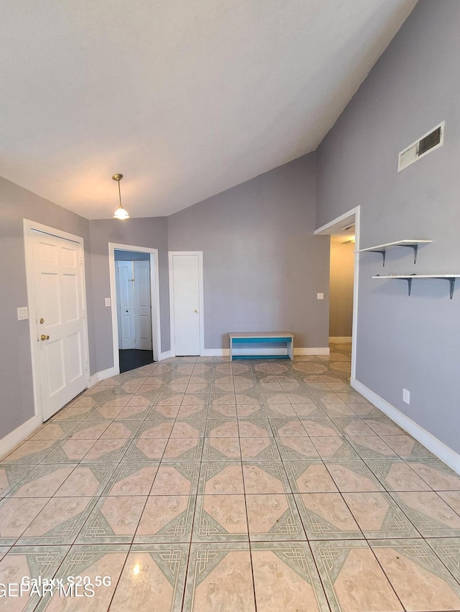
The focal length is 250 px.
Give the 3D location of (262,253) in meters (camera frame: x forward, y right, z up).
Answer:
(4.78, 0.61, 1.00)

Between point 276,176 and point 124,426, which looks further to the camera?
point 276,176

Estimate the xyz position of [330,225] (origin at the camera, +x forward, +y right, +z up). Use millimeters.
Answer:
(3988, 1594, 1273)

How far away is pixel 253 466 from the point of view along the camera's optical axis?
1.95 metres

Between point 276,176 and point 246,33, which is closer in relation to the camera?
point 246,33

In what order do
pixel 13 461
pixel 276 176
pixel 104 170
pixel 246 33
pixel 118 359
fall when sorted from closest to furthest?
pixel 246 33 → pixel 13 461 → pixel 104 170 → pixel 118 359 → pixel 276 176

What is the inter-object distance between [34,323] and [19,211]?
41.7 inches

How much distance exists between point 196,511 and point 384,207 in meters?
3.11

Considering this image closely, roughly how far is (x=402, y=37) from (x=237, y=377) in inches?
162

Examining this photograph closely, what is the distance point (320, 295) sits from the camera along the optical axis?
16.0 ft

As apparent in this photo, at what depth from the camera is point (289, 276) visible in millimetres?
4816

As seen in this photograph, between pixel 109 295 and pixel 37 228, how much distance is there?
1.38m

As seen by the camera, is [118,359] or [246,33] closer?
[246,33]

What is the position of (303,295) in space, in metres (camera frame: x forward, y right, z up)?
(4.85, 1.40, 0.20)

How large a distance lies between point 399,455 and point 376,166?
111 inches

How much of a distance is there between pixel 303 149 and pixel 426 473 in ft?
15.1

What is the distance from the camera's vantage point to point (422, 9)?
6.65 feet

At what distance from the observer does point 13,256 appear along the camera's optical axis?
7.41 feet

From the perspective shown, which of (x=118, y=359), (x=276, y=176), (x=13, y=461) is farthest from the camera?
(x=276, y=176)

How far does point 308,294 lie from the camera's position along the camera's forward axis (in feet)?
15.9

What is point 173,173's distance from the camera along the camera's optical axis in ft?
10.2

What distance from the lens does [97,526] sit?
1.49m

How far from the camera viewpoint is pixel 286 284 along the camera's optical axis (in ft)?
15.8
